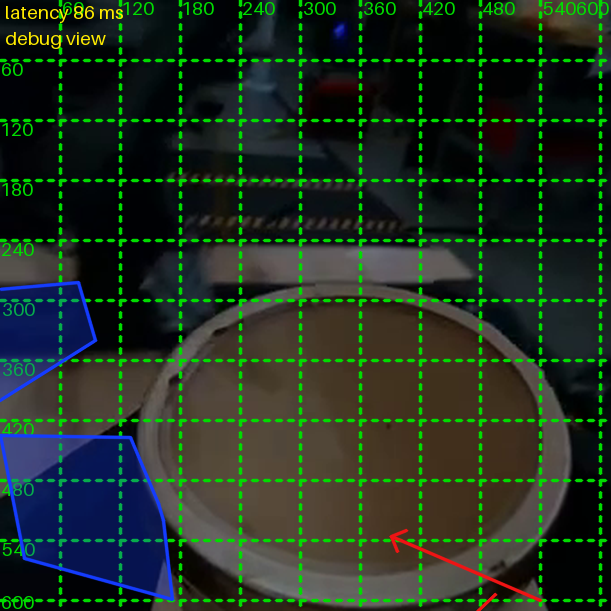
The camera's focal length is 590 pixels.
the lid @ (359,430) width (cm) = 5.8
